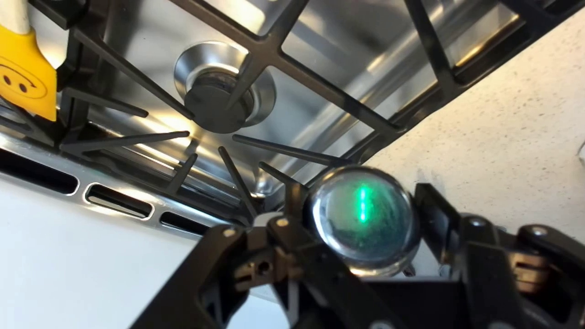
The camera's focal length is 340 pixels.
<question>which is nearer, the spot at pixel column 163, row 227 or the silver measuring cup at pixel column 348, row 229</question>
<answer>The silver measuring cup at pixel column 348, row 229 is nearer the lens.</answer>
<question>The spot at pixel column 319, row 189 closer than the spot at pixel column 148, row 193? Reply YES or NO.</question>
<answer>YES</answer>
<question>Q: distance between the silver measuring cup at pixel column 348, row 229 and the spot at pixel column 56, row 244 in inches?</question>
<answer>Looks like 16.6 in.</answer>
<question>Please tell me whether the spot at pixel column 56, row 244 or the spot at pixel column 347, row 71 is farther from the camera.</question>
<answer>The spot at pixel column 56, row 244 lies farther out.</answer>
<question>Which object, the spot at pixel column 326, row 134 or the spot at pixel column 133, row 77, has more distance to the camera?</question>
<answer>The spot at pixel column 326, row 134 sits farther back.</answer>
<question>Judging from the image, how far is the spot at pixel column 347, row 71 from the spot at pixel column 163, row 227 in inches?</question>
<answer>My estimate is 12.4 in.</answer>
